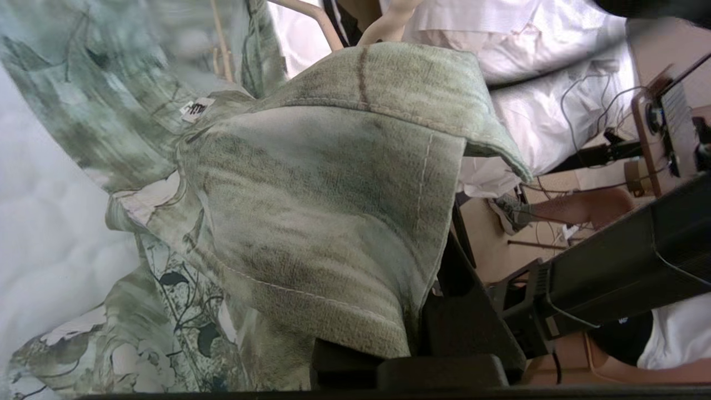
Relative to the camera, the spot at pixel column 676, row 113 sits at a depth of 41 in.
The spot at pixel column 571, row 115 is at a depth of 40 in.
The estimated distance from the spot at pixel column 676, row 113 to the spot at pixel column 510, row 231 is 34 in.
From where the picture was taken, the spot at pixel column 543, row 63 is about 36 in away.
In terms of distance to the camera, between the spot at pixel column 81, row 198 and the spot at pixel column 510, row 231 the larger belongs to the spot at pixel column 510, row 231.
